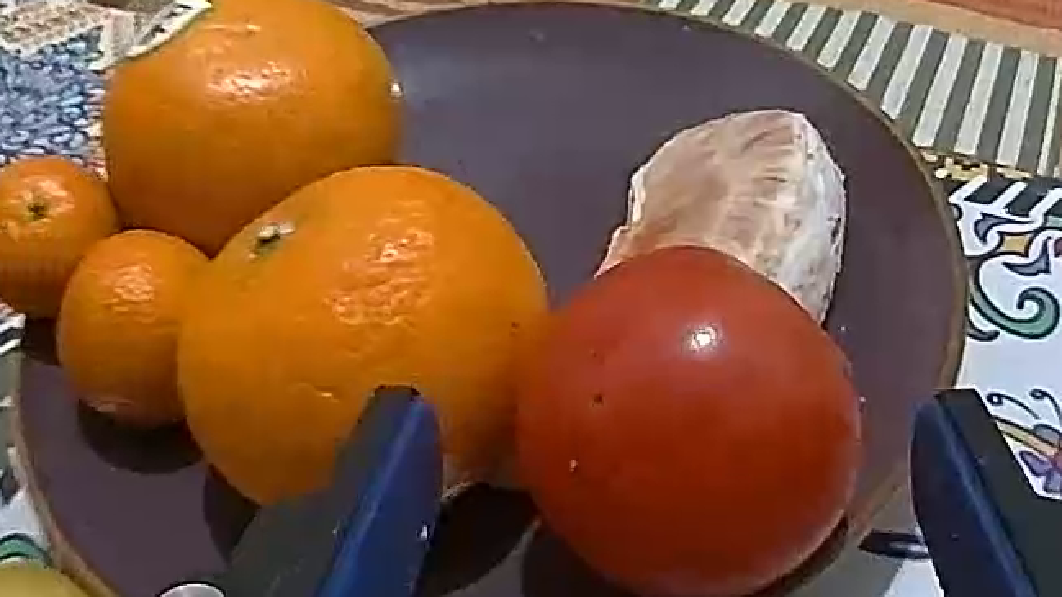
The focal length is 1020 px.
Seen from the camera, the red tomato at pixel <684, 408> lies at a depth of 0.12 m.
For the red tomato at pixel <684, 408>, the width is 0.05 m.
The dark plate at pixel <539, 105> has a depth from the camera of 0.26 m.
